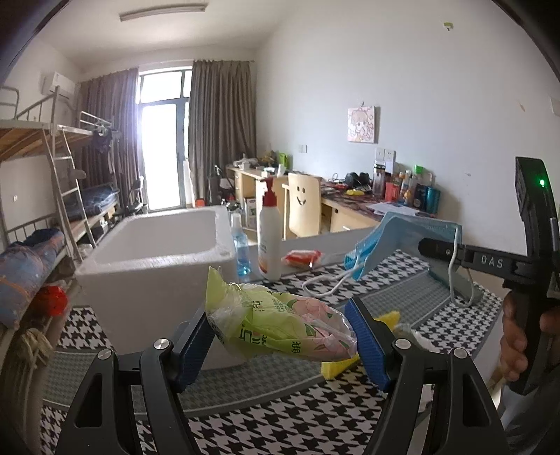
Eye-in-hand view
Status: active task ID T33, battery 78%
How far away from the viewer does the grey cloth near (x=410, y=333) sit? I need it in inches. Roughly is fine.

9 inches

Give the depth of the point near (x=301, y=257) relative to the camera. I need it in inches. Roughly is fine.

19 inches

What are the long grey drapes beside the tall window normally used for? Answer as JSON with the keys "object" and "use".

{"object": "curtains", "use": "blocking light and giving privacy"}

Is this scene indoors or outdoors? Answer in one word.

Indoors

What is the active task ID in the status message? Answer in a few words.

Task ID T33

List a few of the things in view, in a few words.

Bunk bed, curtains, bottles, chair, robot gripper

